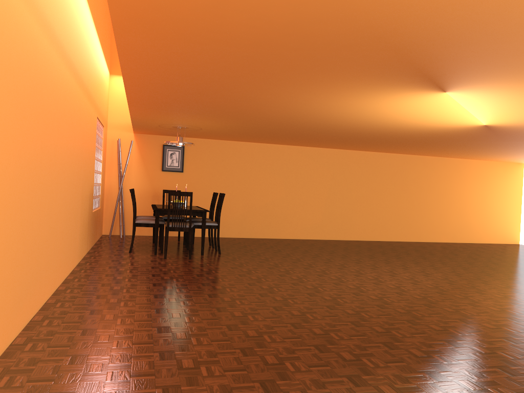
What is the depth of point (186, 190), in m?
5.945
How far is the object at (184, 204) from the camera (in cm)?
620.1
